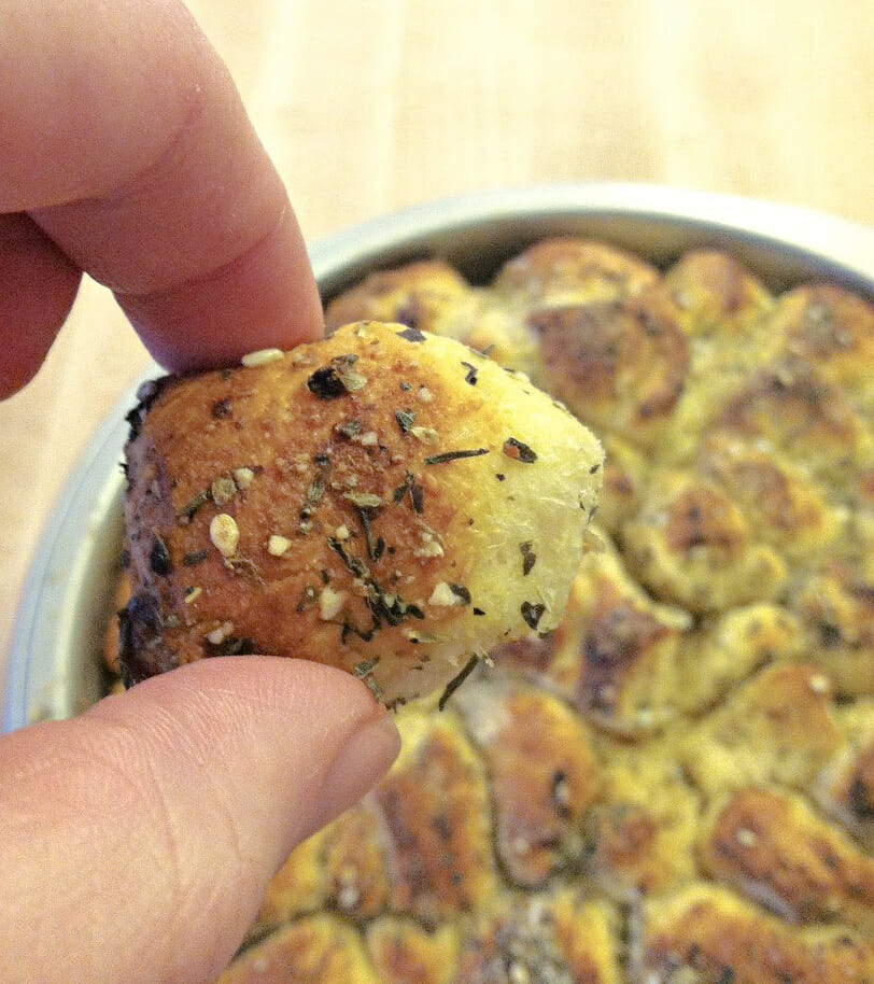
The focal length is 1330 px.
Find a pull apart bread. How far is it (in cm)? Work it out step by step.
Pixel: (353, 509)
Endpoints: (127, 532), (598, 487)
Apparent size = √((598 − 127)² + (532 − 487)²) = 473 px
Physical size ≈ 4.2 cm
Distance = focal length × physical size ÷ apparent size = 1330 × 4.2 ÷ 473 = 11.8 cm
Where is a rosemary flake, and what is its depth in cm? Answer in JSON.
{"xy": [454, 455], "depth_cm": 11.7}
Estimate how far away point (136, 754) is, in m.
0.109
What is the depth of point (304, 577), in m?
0.116
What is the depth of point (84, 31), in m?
0.118
